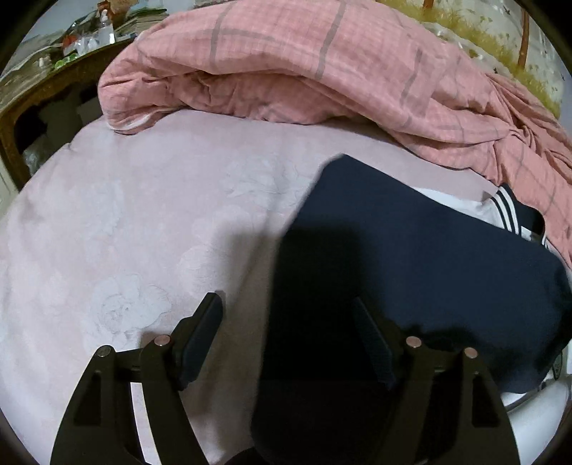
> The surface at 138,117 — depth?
About 230 millimetres
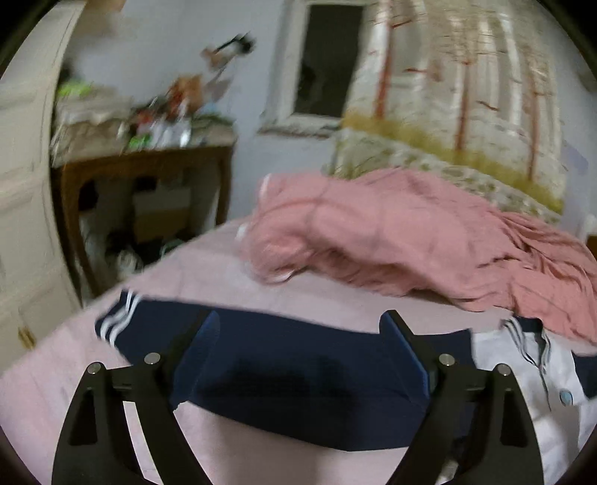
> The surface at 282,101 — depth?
About 1126 millimetres
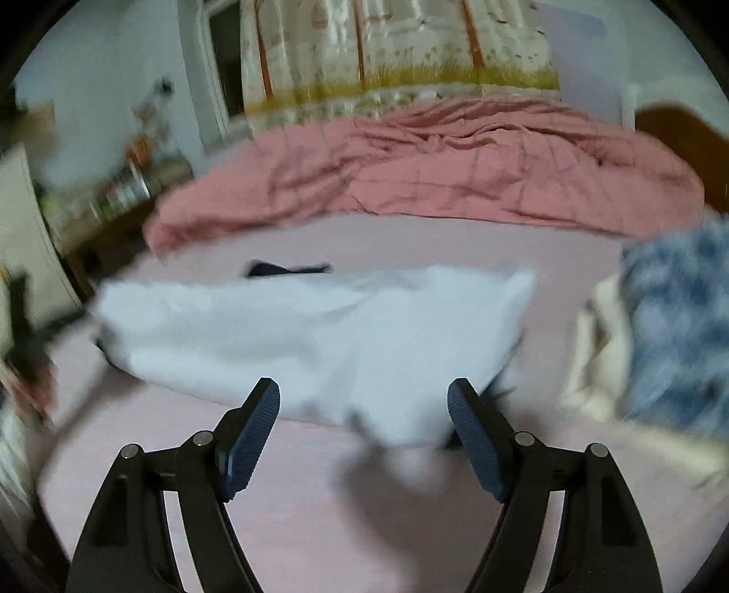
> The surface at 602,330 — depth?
About 169 millimetres
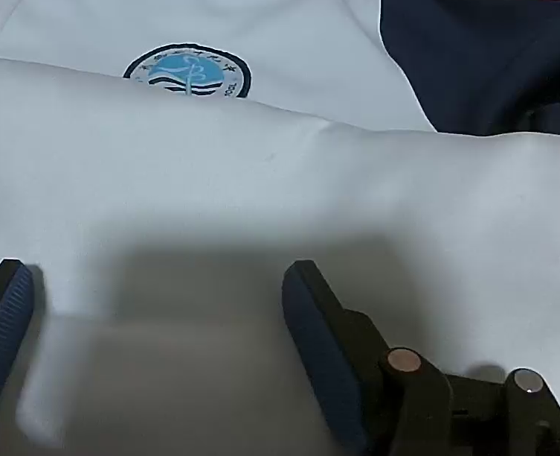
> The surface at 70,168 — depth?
About 125 millimetres
